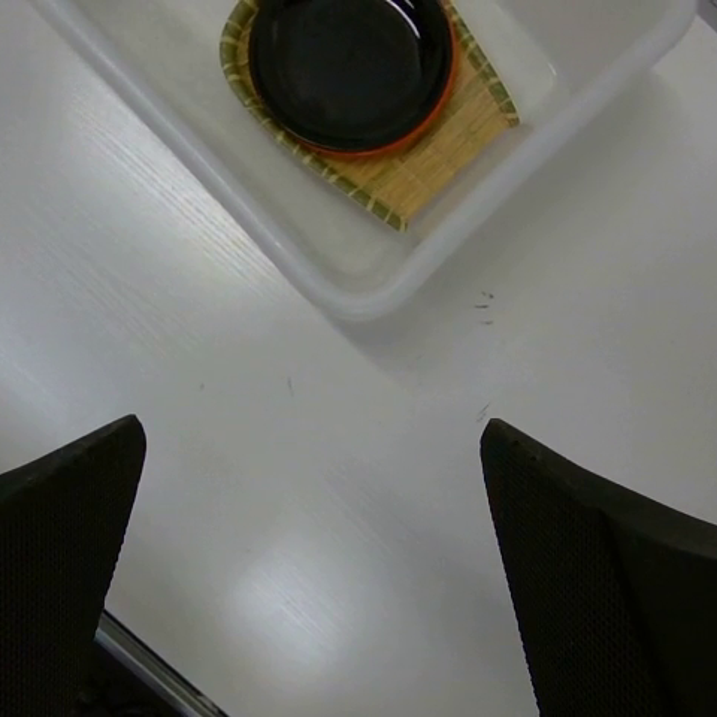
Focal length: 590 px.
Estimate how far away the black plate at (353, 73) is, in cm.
43.9
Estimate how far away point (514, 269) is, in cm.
48.6
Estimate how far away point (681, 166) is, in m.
0.49
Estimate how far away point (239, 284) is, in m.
0.48
